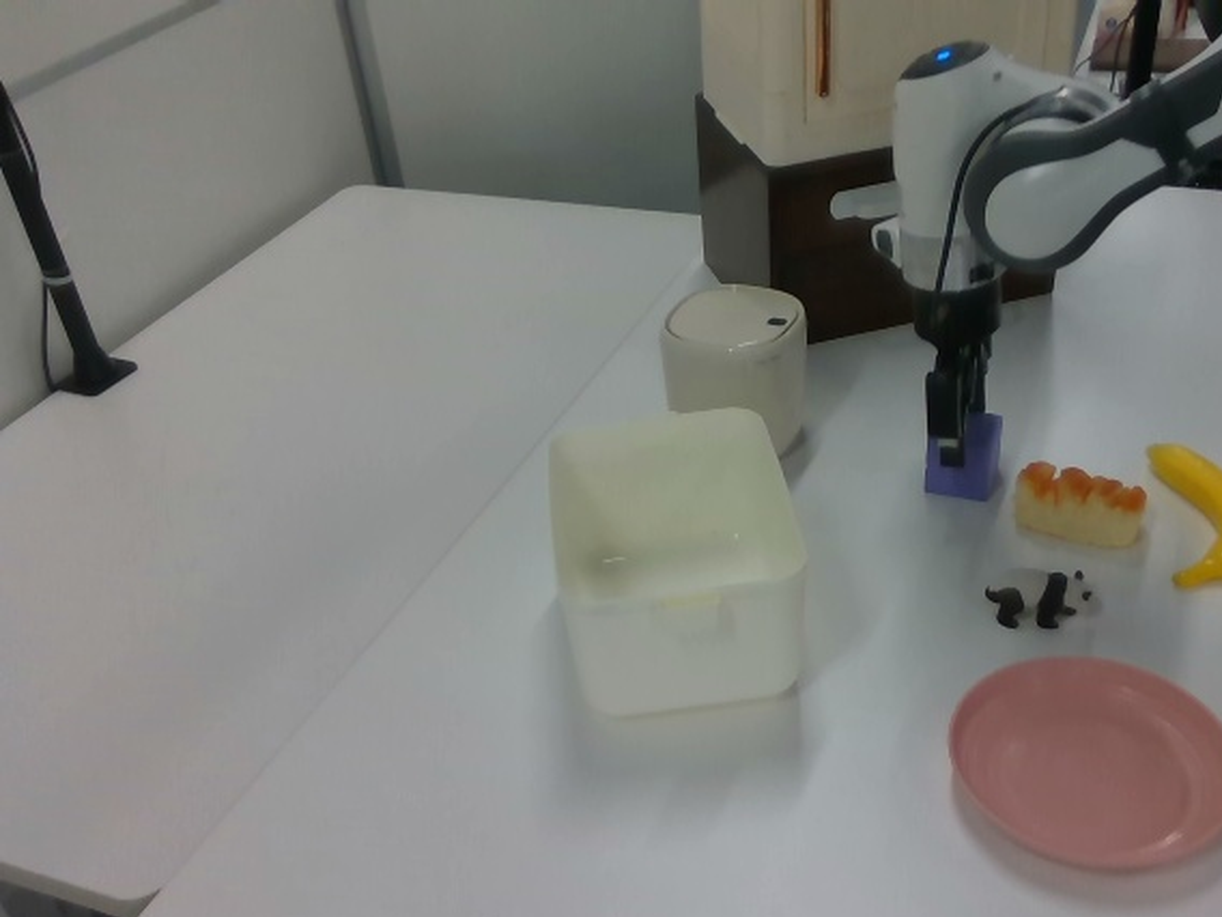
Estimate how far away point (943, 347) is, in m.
1.113
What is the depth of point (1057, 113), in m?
0.955
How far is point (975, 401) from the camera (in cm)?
122.7
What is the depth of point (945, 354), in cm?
111.6
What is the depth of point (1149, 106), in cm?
86.9
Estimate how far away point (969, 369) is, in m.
1.134
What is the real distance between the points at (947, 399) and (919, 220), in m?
0.152
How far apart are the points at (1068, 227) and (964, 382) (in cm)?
23.5
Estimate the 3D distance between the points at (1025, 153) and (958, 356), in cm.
23.3
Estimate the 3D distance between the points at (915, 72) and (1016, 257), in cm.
17.4
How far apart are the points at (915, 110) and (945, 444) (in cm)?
29.2
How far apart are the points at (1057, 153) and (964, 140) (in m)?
0.114
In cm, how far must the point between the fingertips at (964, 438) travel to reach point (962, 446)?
5.6
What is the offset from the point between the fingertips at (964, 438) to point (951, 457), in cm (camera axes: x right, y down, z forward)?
-2.2, 2.0, -5.1
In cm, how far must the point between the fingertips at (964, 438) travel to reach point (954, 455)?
5.9
